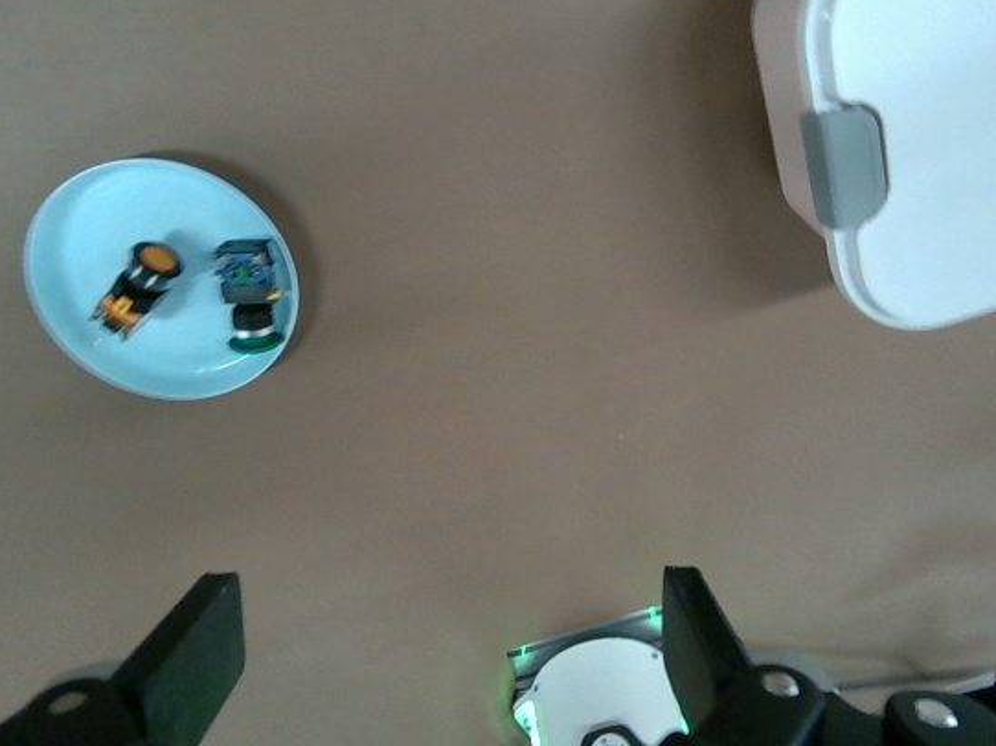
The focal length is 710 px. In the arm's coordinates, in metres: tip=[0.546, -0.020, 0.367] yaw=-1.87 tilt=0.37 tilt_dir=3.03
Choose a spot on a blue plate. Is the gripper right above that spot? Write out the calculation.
Blue plate: pixel (125, 203)
Where the gripper would land: (445, 170)
Offset right in the image ≈ -0.224 m
Offset up in the image ≈ -0.014 m
Image right, in the arm's axes = (cos(yaw), sin(yaw)) = (cos(-1.87), sin(-1.87)) = (-0.295, -0.956)
Image up, in the arm's axes = (-sin(yaw), cos(yaw)) = (0.956, -0.295)
Move = offset right * image right + offset up * image up = -0.224 * (-0.295, -0.956) + (-0.014) * (0.956, -0.295) = (0.053, 0.218) m
New position = tip + move = (0.546, -0.020) + (0.053, 0.218) = (0.599, 0.198) m
Length of the move = sqrt(0.053^2 + 0.218^2) = 0.224 m
Lined up (within 0.02 m)? 0.224 >= 0.02, so no
